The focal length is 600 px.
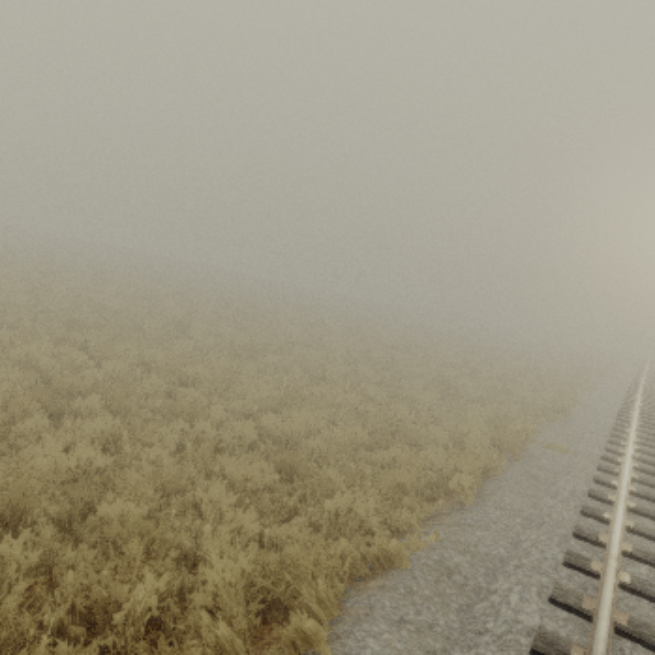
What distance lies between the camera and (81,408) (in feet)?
31.2

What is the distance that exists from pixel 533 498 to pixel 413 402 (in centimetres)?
661

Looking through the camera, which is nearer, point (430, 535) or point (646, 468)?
point (430, 535)

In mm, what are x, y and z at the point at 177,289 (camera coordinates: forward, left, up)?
(30186, 7627, 2002)

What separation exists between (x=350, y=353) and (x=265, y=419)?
10.0 meters

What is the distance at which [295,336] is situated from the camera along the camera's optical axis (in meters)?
23.4

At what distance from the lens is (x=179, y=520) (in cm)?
729

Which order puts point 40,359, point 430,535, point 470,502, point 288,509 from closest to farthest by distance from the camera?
point 430,535 → point 288,509 → point 470,502 → point 40,359

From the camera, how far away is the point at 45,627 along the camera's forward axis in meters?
5.13

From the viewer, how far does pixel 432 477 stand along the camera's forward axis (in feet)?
35.0

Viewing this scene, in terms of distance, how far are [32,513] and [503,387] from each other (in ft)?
62.8

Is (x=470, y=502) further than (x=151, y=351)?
No

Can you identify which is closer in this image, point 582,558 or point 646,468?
point 582,558

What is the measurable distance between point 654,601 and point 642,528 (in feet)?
7.83

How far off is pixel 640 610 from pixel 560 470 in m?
5.59

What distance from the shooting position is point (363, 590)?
6.41m

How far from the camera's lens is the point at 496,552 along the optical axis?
25.2 feet

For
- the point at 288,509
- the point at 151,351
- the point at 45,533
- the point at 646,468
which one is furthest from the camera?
the point at 151,351

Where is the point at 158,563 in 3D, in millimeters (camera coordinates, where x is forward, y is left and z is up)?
(5667, 1505, -2036)

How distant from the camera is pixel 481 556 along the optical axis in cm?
748

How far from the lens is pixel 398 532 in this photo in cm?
852

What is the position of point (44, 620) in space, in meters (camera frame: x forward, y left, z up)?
(5.11, 2.25, -2.26)
